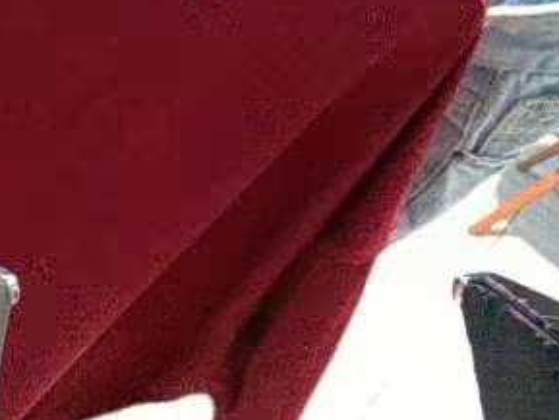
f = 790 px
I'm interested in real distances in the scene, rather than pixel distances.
The segment joining point (341, 221) and point (393, 86) has a length of 6.9 centimeters.
From the lens, point (298, 391) is about 40.1 centimeters away.
Point (219, 204) appears at a camera distance of 34.0 centimeters.
Point (341, 221) is at a depth of 34.7 centimeters.
Seen from the camera, point (0, 330) lies at a depth of 9.9 centimeters.
The direct distance between point (219, 204) and point (235, 0) works out to 8.8 centimeters.
From the look of it, point (235, 0) is 30.0 centimeters from the camera.
Measured from the camera, point (393, 86) is 30.5 centimeters away.
